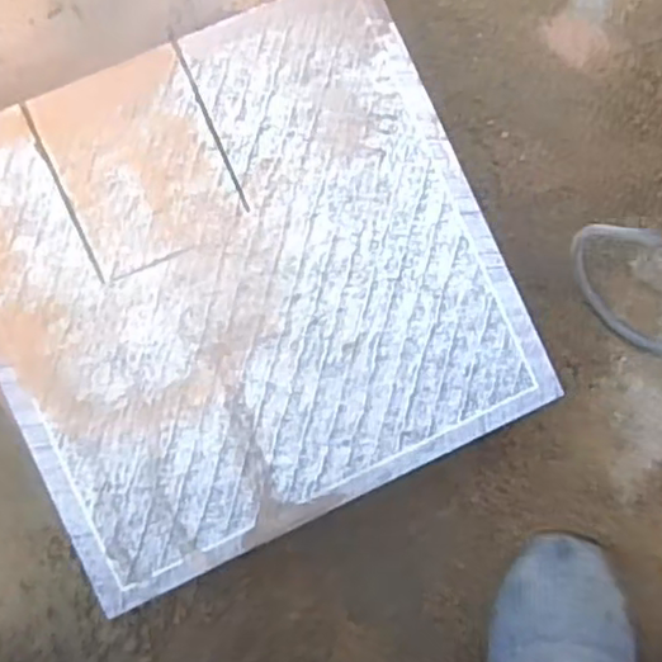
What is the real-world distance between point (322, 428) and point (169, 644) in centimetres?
19.9

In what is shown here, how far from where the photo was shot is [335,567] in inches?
23.03

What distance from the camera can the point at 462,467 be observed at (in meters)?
0.574

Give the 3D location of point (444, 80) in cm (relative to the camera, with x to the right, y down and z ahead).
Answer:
(8.2, -18.1, 57.6)

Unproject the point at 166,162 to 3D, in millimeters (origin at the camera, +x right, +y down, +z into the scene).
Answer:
(-98, -102, 504)

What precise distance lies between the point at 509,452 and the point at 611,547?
0.319 feet

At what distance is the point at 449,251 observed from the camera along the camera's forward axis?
0.502 metres

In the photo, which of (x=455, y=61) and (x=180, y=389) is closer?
(x=180, y=389)

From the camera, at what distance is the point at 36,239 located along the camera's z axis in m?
0.507

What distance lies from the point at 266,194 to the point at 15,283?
15.5 cm

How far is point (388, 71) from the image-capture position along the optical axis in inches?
19.71

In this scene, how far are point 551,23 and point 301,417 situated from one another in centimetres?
33.6

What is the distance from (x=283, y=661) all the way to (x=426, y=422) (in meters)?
0.205

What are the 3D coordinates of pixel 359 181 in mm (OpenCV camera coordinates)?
(18, -92, 503)

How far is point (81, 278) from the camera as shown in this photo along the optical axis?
1.663 feet

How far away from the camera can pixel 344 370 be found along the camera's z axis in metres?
0.505

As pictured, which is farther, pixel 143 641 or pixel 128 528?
pixel 143 641

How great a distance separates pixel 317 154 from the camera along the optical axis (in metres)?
0.503

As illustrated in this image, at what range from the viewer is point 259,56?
1.649 ft

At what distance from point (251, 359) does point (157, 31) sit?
24.4 centimetres

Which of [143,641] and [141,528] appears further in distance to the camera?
[143,641]
